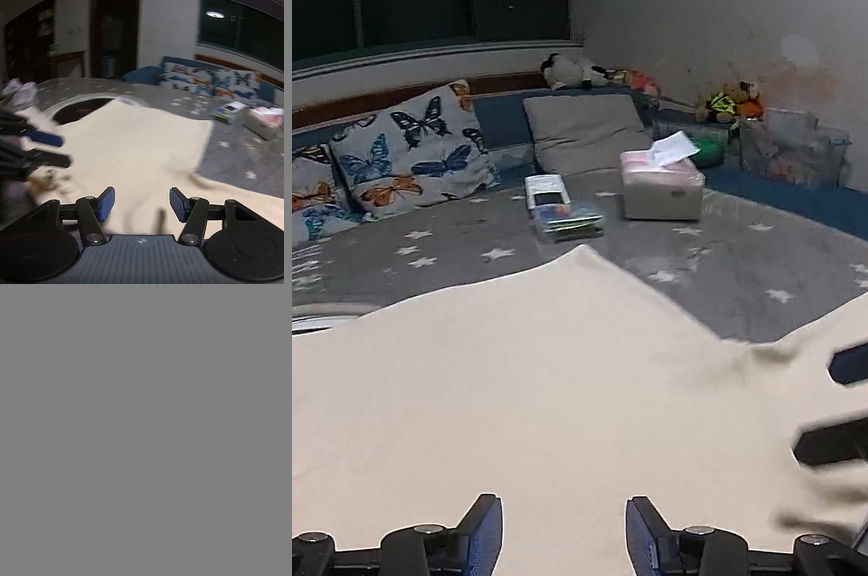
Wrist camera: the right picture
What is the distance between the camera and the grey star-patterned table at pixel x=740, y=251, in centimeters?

49.1 centimeters

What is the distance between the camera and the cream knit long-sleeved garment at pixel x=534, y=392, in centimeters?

28.2 centimeters

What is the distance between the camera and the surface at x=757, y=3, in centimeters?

215.0 centimeters

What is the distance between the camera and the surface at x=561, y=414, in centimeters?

26.4 centimeters

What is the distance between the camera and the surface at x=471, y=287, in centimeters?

40.4 centimeters

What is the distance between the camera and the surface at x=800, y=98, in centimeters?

215.2 centimeters

